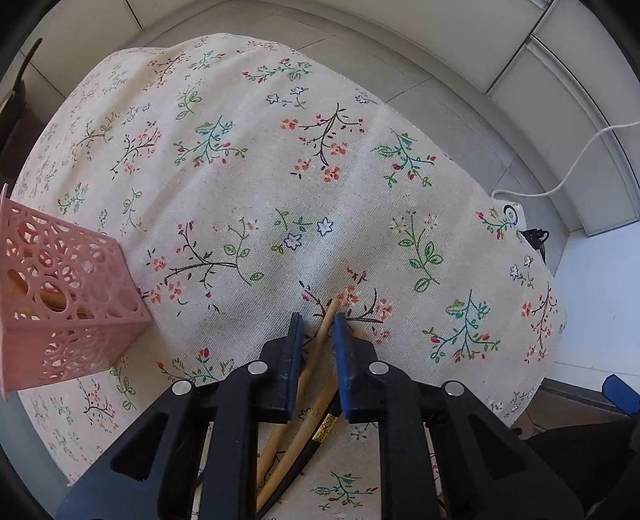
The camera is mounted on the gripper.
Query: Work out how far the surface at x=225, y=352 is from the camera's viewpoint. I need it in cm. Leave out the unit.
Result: 12.1
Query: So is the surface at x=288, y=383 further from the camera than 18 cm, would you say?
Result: no
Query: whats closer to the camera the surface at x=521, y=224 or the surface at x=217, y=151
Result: surface at x=217, y=151
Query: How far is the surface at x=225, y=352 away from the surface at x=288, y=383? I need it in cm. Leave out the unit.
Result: 6.4
